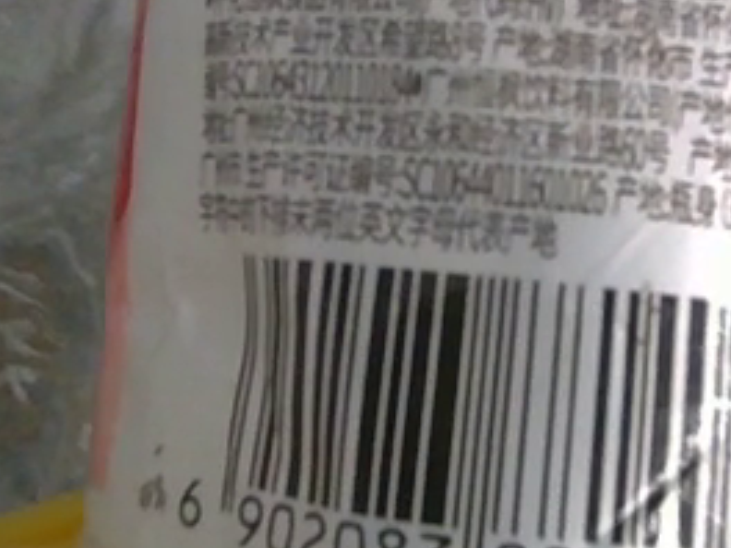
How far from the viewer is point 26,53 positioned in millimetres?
306

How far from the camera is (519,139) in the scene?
0.050 metres

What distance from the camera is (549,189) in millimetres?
50

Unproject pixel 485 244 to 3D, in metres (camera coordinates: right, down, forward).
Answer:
(0.006, -0.001, 0.050)

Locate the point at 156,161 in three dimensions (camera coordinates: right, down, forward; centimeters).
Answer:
(-1.1, -0.6, 5.9)

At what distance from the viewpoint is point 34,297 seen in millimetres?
291

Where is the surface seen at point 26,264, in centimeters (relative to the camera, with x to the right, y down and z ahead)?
(-8.8, -0.3, 29.3)

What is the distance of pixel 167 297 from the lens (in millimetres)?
58

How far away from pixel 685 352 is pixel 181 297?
2.5cm

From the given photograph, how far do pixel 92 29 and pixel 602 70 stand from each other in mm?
277

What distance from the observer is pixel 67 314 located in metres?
0.289

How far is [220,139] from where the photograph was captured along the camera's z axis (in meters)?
0.056

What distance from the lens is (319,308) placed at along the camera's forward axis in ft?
0.172

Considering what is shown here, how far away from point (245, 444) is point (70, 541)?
1.33 inches

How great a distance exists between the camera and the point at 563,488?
49mm

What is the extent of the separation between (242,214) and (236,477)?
0.042ft
